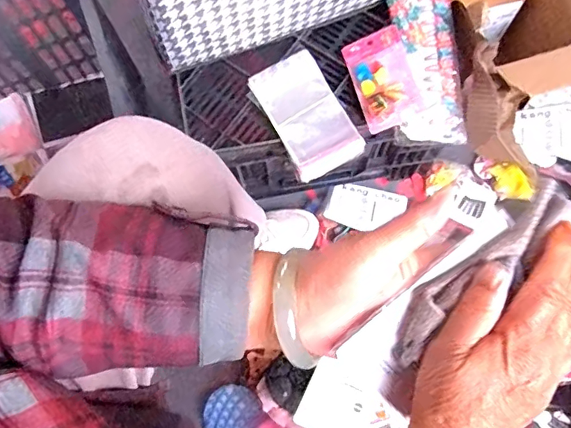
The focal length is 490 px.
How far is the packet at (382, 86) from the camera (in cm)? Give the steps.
Edges: (367, 35), (399, 125)
Actual size ≈ 12.9 cm
Apparent size = √((399 − 367)² + (125 − 35)²) = 96 px
Distance from the camera = focal length × actual size ÷ apparent size = 490 × 12.9 ÷ 96 = 65.8 cm
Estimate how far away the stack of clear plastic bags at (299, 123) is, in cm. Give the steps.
Edges: (279, 61), (338, 167)
Actual size ≈ 16.4 cm
Apparent size = √((338 − 279)² + (167 − 61)²) = 121 px
Distance from the camera = focal length × actual size ÷ apparent size = 490 × 16.4 ÷ 121 = 66.4 cm
